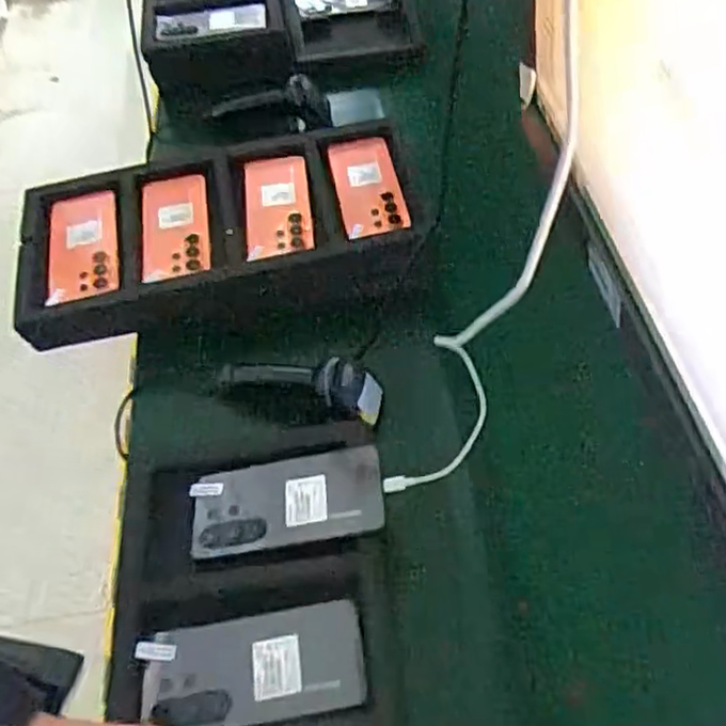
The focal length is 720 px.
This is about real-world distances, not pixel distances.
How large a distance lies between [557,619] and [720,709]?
0.117 metres

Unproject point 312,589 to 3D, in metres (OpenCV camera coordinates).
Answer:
(-0.041, 0.183, 0.629)

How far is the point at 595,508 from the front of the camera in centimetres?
58.2

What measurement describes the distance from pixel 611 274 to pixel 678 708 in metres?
0.339

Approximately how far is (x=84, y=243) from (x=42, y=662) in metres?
0.490

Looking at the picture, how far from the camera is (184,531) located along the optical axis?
0.663m

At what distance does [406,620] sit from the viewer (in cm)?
60.7

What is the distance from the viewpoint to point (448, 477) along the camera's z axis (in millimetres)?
629

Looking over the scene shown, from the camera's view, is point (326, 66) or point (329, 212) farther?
point (326, 66)

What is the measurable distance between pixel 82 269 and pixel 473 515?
1.668 feet

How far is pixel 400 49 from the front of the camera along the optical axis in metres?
1.079

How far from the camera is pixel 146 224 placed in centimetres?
85.7

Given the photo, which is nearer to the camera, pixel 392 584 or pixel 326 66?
pixel 392 584

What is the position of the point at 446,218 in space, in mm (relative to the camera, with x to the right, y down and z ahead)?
(99, -171, 828)

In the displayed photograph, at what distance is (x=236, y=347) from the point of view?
0.800 m

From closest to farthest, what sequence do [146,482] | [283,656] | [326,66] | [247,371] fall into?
1. [283,656]
2. [146,482]
3. [247,371]
4. [326,66]

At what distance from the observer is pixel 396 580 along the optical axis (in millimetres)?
619

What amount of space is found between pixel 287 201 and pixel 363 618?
48.6 cm

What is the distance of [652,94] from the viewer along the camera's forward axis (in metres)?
0.361

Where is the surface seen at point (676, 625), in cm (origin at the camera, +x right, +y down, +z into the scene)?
(22.5, 18.5, 53.9)

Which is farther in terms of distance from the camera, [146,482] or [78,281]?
[78,281]

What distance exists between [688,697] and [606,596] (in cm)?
8.0

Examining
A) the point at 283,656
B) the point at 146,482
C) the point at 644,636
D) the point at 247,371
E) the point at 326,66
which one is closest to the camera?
the point at 644,636
